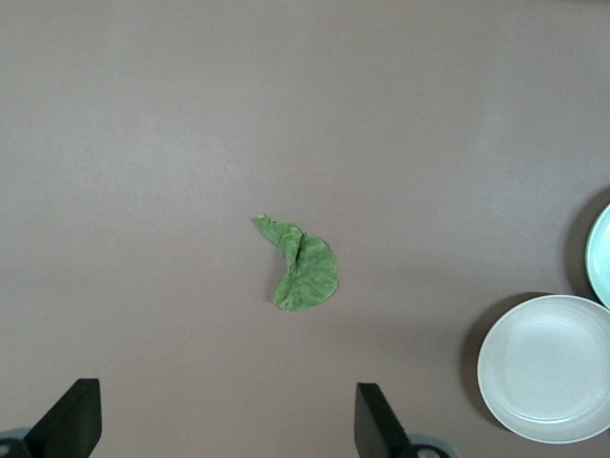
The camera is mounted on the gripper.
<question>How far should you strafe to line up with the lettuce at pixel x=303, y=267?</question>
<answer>7.5 cm to the right.</answer>
